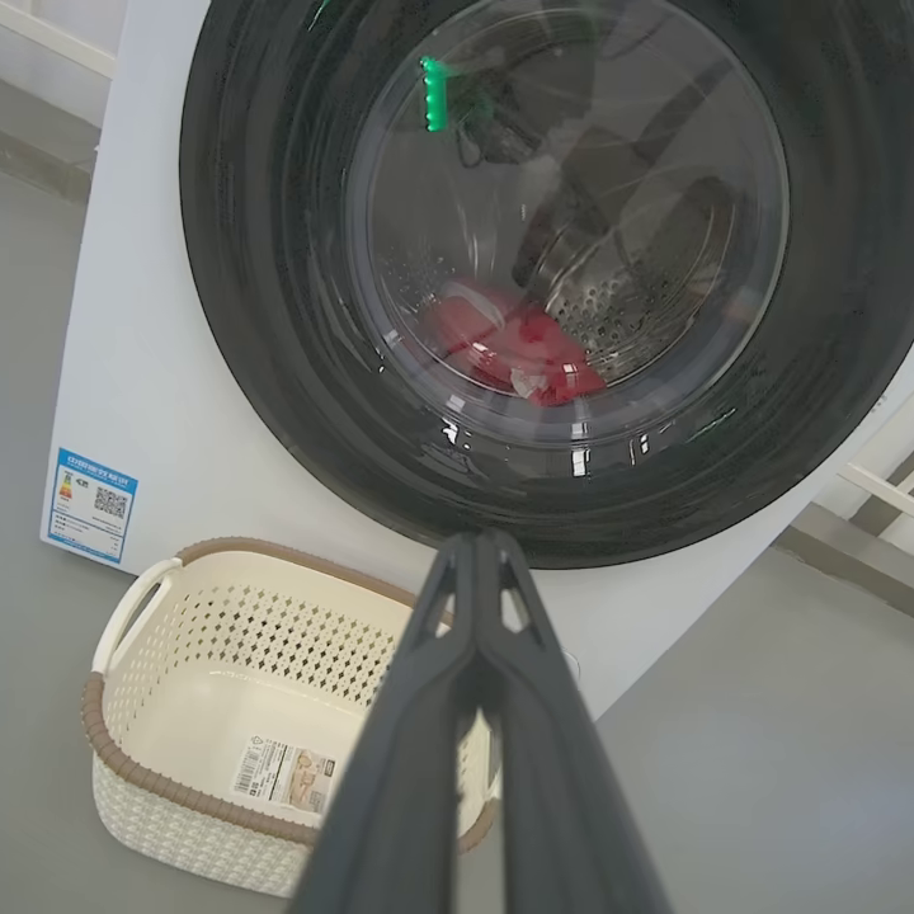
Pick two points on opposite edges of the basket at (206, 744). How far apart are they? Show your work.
Real span ≈ 22.3 cm
Edge pixels: (159, 859), (287, 549)
Span in the image = √((287 − 159)² + (859 − 549)²) = 335 px
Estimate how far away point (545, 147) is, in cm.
41.1
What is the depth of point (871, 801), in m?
0.839
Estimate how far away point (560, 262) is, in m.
0.454
